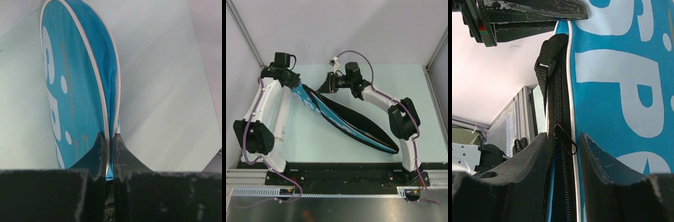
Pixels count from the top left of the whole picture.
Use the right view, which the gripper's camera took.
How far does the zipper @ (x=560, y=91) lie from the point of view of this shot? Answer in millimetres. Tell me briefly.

In camera coordinates, the zipper @ (x=560, y=91) has a depth of 154 millimetres.

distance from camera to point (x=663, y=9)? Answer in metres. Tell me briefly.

From the lens, point (x=663, y=9) is about 0.231 metres away.

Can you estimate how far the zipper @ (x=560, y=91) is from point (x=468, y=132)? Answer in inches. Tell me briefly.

The straight-line distance between point (x=468, y=132) and the zipper @ (x=560, y=91) is 31.3 inches.

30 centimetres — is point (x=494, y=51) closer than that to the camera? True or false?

False.

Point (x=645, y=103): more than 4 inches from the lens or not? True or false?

True.

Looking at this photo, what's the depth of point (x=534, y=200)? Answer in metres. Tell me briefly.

The estimated depth of point (x=534, y=200) from the camera is 0.081 metres.

